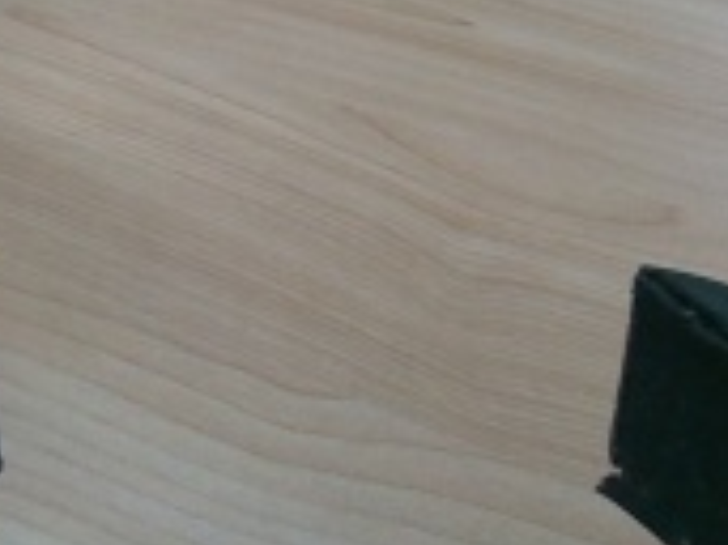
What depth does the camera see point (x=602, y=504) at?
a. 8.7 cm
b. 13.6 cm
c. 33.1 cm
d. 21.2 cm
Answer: d
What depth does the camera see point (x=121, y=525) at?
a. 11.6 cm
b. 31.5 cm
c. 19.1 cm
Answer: c
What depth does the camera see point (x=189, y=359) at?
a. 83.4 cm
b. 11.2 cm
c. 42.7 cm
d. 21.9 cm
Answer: d
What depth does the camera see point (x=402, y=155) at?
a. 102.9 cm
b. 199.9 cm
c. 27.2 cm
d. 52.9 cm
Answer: c
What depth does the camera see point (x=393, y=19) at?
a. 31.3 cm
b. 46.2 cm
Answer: a
